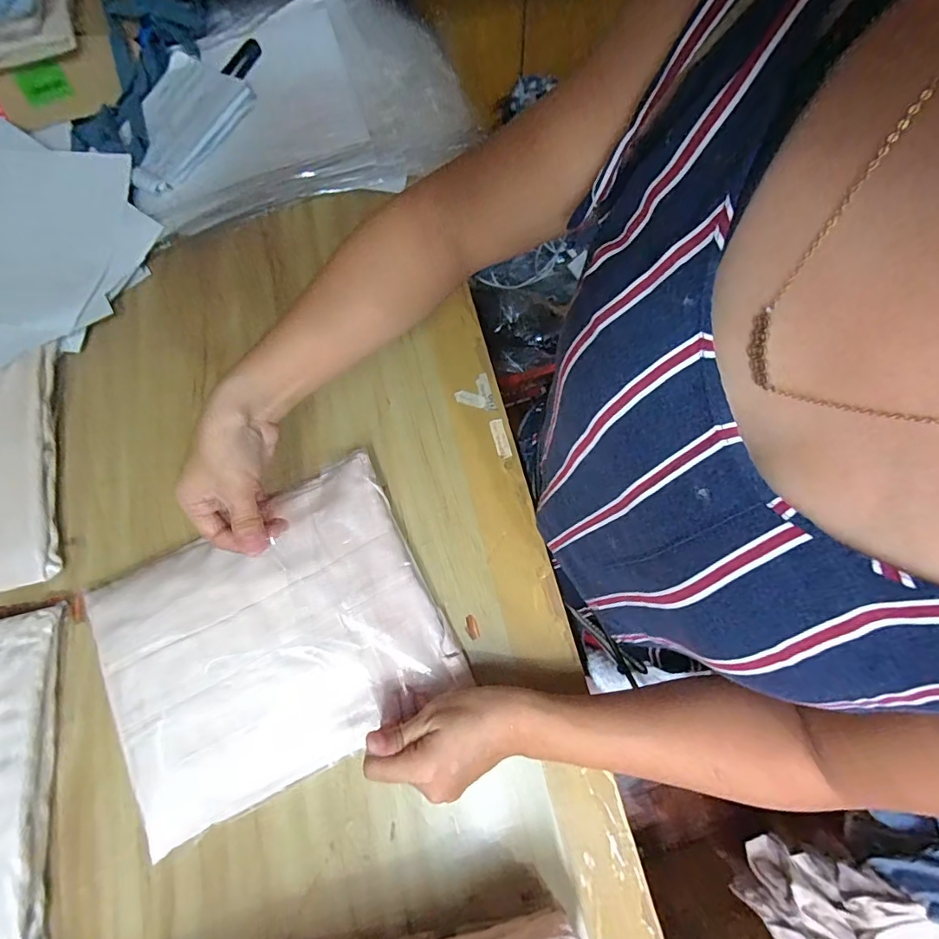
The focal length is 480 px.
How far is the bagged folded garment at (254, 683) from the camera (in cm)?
37.5
